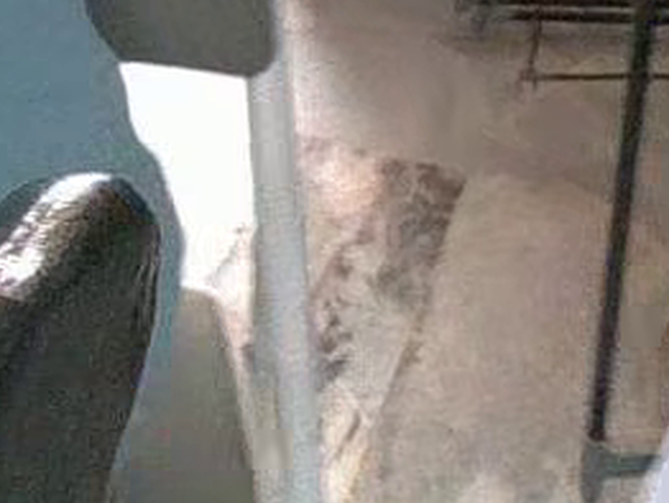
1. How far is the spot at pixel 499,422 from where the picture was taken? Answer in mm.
955 mm from the camera.
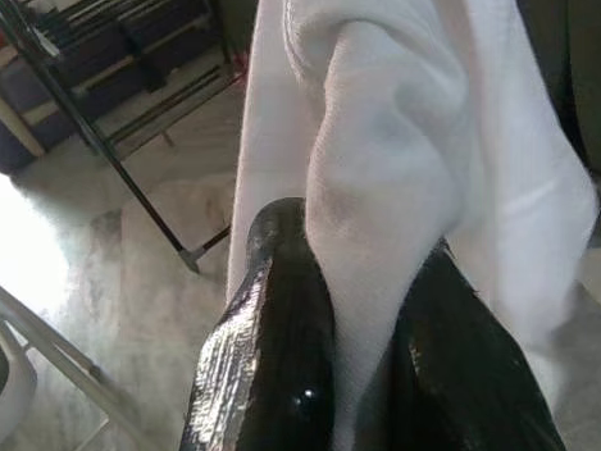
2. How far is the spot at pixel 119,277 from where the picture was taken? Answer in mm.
1280 mm from the camera.
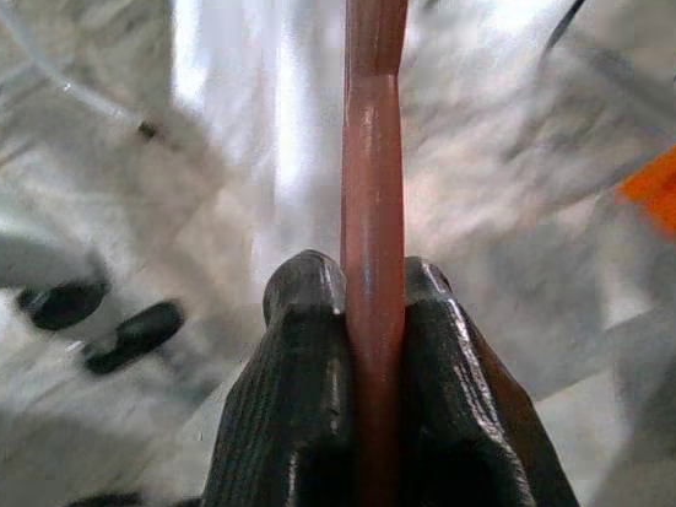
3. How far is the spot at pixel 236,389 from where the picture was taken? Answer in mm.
66 mm from the camera.
